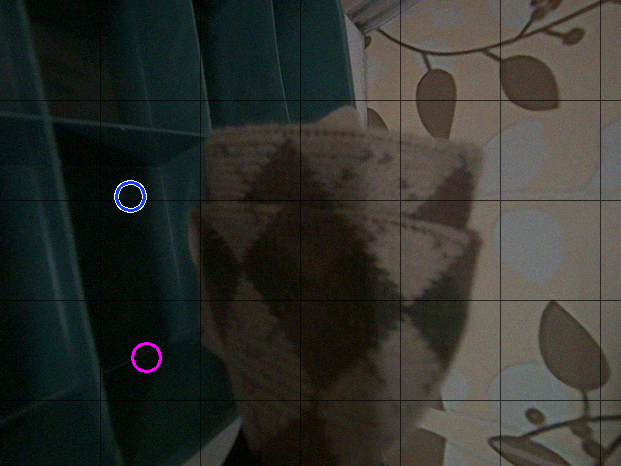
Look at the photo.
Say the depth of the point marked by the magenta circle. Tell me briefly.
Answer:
Approximately 15.5 centimetres.
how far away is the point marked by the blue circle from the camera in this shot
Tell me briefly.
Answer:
The point marked by the blue circle sits about 15.3 centimetres away.
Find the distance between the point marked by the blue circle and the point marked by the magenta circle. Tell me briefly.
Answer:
Just about 9.2 centimetres.
